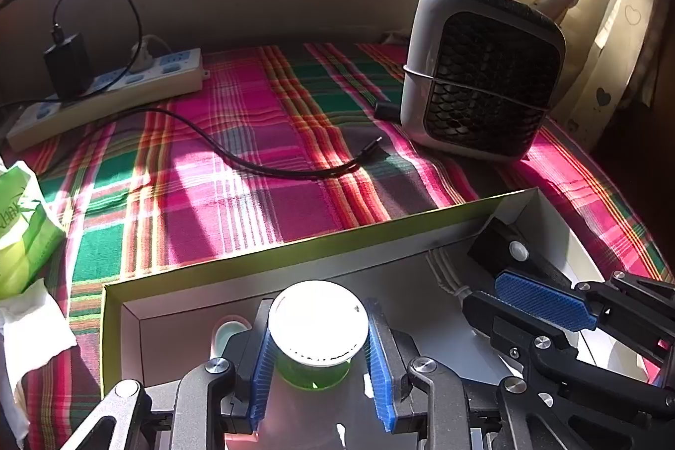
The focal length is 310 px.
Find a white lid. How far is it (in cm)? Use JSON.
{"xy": [317, 320], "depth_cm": 10.2}
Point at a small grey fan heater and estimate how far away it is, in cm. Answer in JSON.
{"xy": [486, 58], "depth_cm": 15.5}
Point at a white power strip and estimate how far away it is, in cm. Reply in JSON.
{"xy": [176, 73], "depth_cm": 25.0}
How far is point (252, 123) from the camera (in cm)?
23.5
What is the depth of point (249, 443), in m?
0.100
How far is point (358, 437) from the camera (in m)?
0.105
